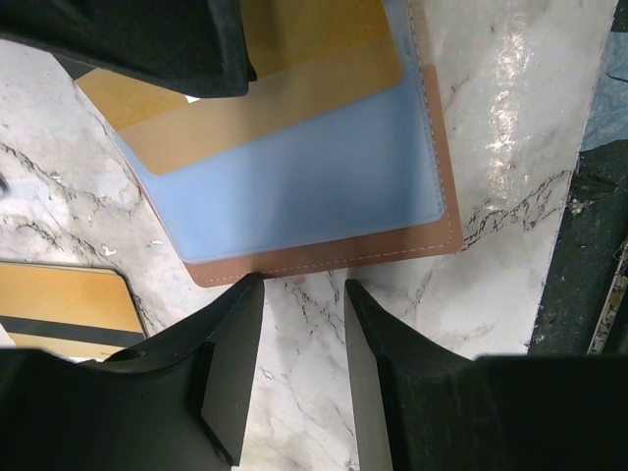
What depth does the camera see the surface at (491, 240) at? approximately 13.0cm
How far does the surface at (163, 84) lie from the point of view of this shot? approximately 7.8cm
When you look at this picture and think about how far things are from the camera, which would you say is nearer, the surface at (511, 277) or the surface at (364, 412)? the surface at (364, 412)
In this image, is the surface at (503, 340) over 10cm away from the camera? True or false? true
Please tell me the depth of the surface at (273, 60) as seen from the camera. approximately 9.7cm
what is distance of the surface at (309, 327) to the camera approximately 16.8cm
Measure the surface at (511, 277) to the surface at (273, 60), straight line. approximately 10.7cm
